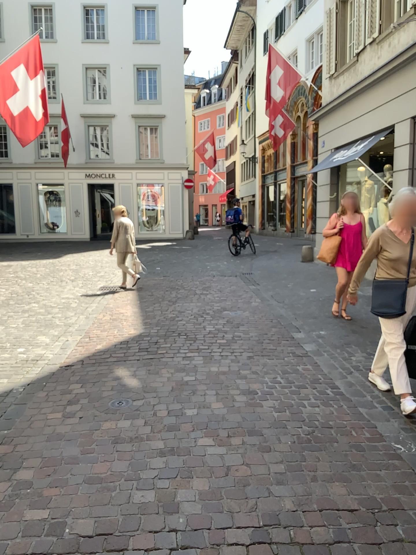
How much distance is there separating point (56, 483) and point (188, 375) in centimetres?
174

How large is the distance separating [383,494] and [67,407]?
2.29 metres

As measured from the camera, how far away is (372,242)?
3684 mm

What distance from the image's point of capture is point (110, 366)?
445 cm

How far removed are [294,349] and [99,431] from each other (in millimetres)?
2447

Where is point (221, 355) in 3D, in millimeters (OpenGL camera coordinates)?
(123, -809, -4730)

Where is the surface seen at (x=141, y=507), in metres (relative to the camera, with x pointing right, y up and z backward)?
(-0.35, -1.17, -2.37)

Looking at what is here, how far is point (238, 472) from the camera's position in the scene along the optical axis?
2.66m

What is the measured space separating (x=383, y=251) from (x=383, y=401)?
119cm

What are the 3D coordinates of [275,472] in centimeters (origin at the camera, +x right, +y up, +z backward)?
(38, -112, -266)

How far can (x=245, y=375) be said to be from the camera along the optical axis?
4.19 m

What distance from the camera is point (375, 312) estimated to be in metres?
3.57

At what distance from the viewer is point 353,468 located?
274cm

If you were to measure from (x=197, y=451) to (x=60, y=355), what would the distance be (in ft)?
7.97

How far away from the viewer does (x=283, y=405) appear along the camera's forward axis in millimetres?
3570

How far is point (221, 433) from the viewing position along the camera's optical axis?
3.11 metres

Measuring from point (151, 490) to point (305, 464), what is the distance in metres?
0.92

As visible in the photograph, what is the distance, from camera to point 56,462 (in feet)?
9.24
